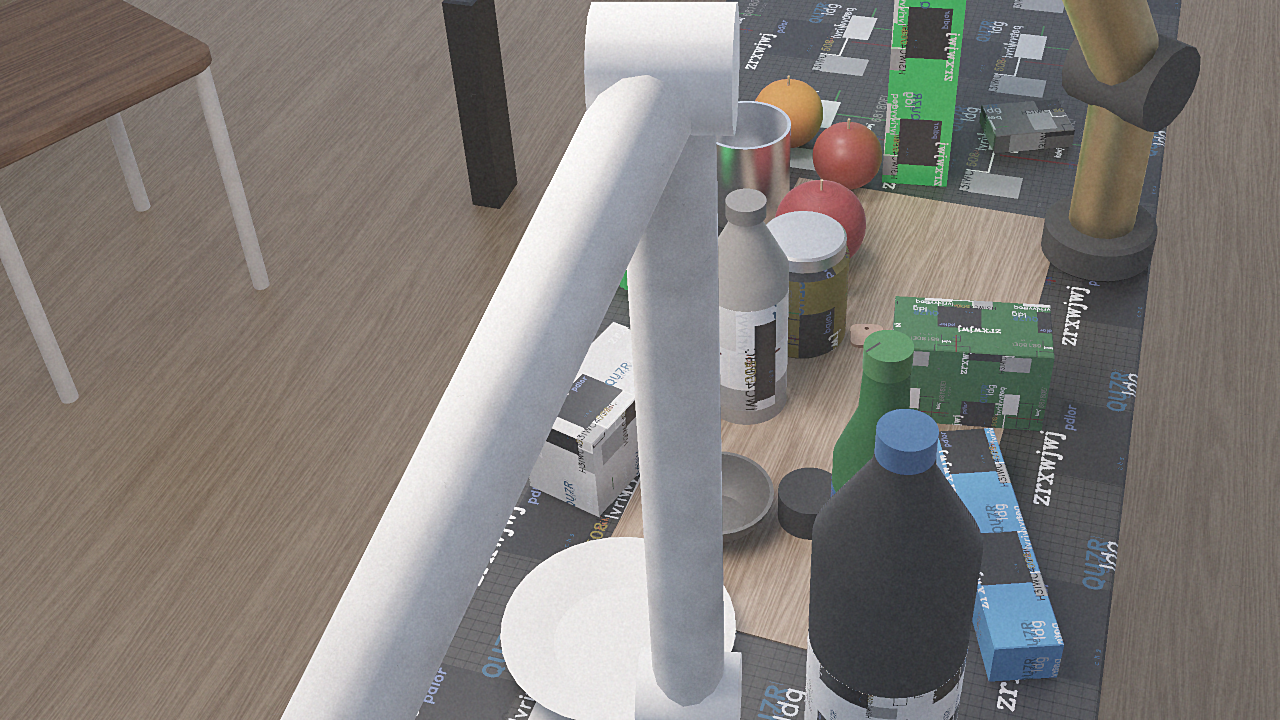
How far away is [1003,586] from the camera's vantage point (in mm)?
972

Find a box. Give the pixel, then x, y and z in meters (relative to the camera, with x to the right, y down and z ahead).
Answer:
(978, 360), at (0.257, 0.000, 1.095)

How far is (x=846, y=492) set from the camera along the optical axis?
736mm

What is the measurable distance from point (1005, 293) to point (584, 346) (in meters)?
0.816

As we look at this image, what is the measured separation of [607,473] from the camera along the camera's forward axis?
107.3 centimetres

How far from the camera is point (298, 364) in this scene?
2.369 metres

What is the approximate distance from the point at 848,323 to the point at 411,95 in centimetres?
195.0

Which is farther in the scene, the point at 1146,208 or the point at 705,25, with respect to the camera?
the point at 1146,208

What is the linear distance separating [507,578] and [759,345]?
259mm

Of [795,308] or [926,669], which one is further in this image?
[795,308]

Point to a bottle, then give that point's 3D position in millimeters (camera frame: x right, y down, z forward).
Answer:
(752, 313), at (84, -35, 1080)

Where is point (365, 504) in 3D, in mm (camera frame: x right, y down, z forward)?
(-404, 212, 2121)

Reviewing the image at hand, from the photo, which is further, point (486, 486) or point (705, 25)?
point (705, 25)

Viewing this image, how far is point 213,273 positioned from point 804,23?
1339 mm

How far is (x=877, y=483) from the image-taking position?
711 millimetres

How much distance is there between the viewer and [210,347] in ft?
7.920

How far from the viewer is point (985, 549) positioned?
99.8 cm

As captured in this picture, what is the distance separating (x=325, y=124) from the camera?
293.6cm

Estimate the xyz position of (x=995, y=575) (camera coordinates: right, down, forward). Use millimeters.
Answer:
(241, 146, 980)
